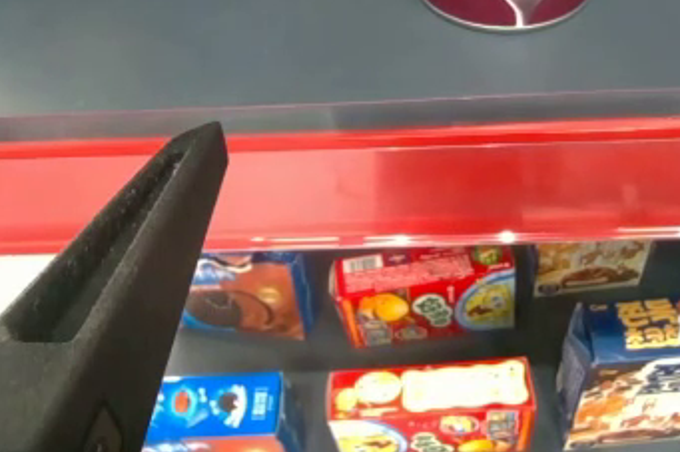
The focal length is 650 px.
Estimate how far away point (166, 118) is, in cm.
20.2
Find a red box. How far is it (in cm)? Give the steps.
Pixel: (451, 409)
Edge pixels: (328, 419), (534, 403)
Apparent size = sqrt((534 - 328)^2 + (419 - 403)^2) = 207 px
True size: about 14.4 cm
Distance from the camera = focal length * true size / apparent size = 650 * 14.4 / 207 = 45.2 cm
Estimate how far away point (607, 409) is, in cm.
44.3
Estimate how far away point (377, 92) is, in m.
0.204
